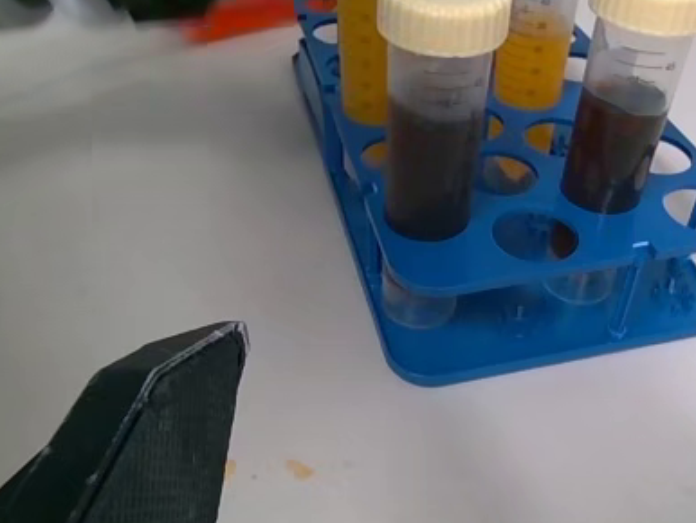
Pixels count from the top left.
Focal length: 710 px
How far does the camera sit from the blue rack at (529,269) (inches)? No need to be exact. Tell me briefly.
From where the picture was taken, the blue rack at (529,269) is about 8 in away.
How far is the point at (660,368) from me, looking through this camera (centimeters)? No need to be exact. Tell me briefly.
Along the camera's viewing axis, the point at (660,368) is 24 cm out.
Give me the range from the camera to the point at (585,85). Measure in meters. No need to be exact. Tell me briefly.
The distance between the lens and the point at (585,85) is 0.21 m.
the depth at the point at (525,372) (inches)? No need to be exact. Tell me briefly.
Along the camera's viewing axis, the point at (525,372) is 9 in out.
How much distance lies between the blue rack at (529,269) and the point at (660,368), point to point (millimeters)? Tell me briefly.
Going straight from the blue rack at (529,269) to the point at (660,368) covers 71 mm.
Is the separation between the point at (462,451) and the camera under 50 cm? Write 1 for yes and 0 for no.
1
